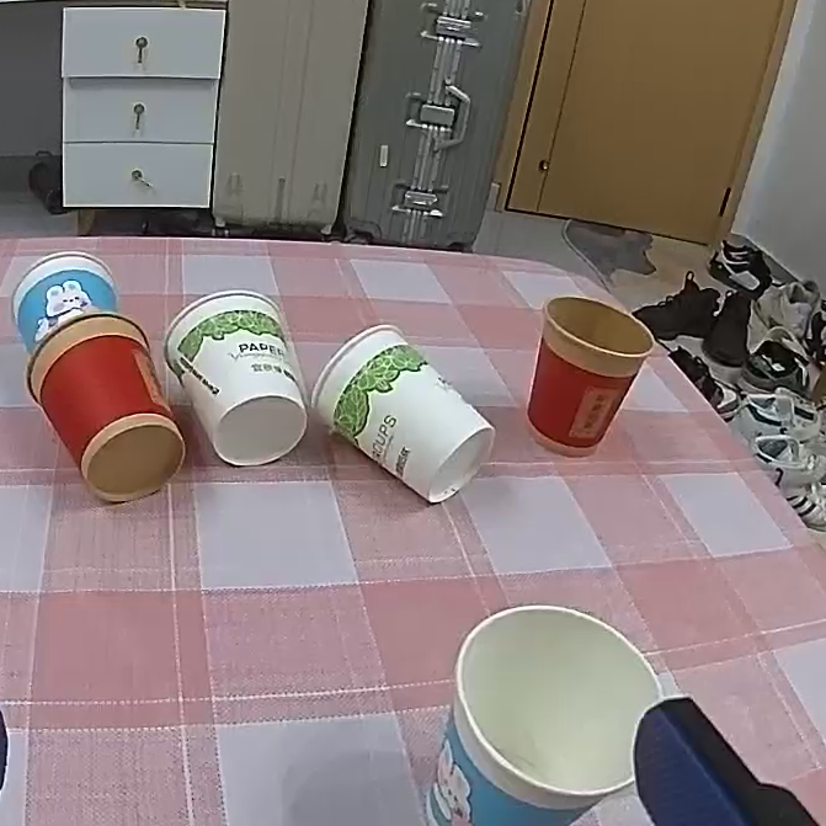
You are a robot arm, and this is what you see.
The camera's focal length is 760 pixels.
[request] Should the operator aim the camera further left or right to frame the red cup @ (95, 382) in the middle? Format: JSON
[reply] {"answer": "left"}
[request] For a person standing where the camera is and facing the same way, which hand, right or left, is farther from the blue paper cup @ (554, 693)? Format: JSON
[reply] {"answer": "left"}
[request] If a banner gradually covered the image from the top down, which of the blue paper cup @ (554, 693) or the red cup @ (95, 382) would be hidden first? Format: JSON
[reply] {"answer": "the red cup"}
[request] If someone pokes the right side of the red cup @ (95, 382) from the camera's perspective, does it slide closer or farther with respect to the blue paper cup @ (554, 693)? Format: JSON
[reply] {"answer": "farther"}
